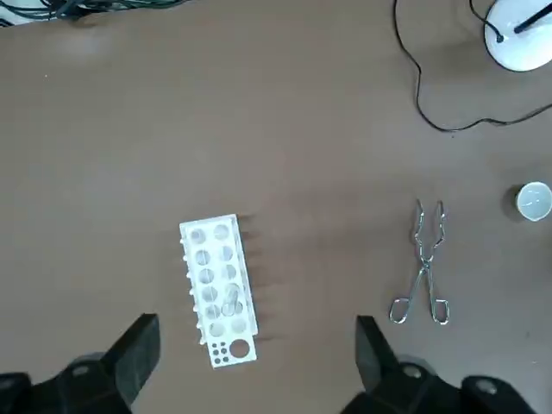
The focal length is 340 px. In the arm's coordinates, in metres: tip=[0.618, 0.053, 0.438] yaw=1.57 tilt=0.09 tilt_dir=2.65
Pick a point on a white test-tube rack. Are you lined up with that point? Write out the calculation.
White test-tube rack: at (218, 289)
Going straight down, the gripper lands at: (266, 228)
Gap right in the image ≈ -0.072 m
Gap up in the image ≈ -0.081 m
Image right, in the arm's axes = (cos(yaw), sin(yaw)) = (cos(1.57), sin(1.57)) = (0.001, 1.000)
Image up, in the arm's axes = (-sin(yaw), cos(yaw)) = (-1.000, 0.001)
Move = gap right · image right + gap up · image up = -0.072 · (0.001, 1.000) + (-0.081) · (-1.000, 0.001) = (0.081, -0.072) m
Goal = tip + move = (0.618, 0.053) + (0.081, -0.072) = (0.699, -0.019) m
Distance to move = √(0.081² + (-0.072)²) = 0.108 m
Lined up (within 0.02 m)? 0.108 ≥ 0.02, so no
